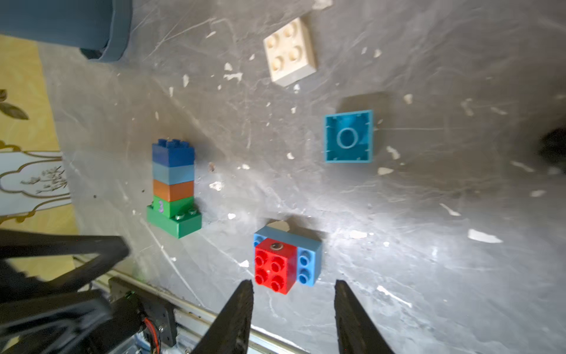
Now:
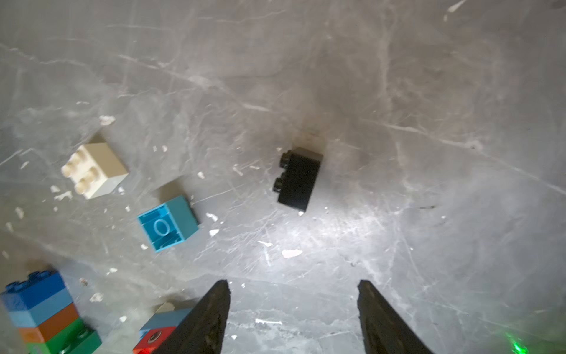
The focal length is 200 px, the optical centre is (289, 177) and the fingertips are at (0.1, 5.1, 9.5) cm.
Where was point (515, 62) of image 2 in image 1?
out of view
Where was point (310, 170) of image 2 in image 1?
out of view
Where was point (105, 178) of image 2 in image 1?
[305, 62]
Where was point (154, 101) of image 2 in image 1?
out of view
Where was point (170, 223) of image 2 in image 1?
[363, 135]
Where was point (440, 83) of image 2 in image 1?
out of view
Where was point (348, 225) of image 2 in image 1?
out of view
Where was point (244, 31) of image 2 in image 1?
out of view
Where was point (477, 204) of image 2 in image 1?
out of view
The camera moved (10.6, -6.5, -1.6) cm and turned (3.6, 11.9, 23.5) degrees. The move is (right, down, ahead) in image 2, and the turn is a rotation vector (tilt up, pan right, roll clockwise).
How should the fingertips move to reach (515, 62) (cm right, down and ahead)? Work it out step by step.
Same point in image 1: out of view, so can't triangulate
Estimated depth: about 12.0 cm
Right of the camera: about 13.7 cm
Down from the camera: about -6.6 cm
From the fingertips = (right, down, depth) - fingertips = (13.7, -6.6, 12.0) - (0.1, 5.1, 9.5) = (13.6, -11.7, 2.5) cm
Between the fingers? no
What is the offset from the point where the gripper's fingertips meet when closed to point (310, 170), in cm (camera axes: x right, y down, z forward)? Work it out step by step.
Same point in image 1: out of view, so can't triangulate
Estimated depth: about 12.7 cm
Right of the camera = (x - centre x) * depth / focal length = (310 - 289) * 12.7 / 200 = 1.3 cm
Down from the camera = (y - centre y) * depth / focal length = (170 - 177) * 12.7 / 200 = -0.4 cm
From the fingertips = (right, down, depth) - fingertips = (1.3, -0.4, 12.7) - (0.1, 5.1, 9.5) = (1.2, -5.5, 3.2) cm
Between the fingers? no
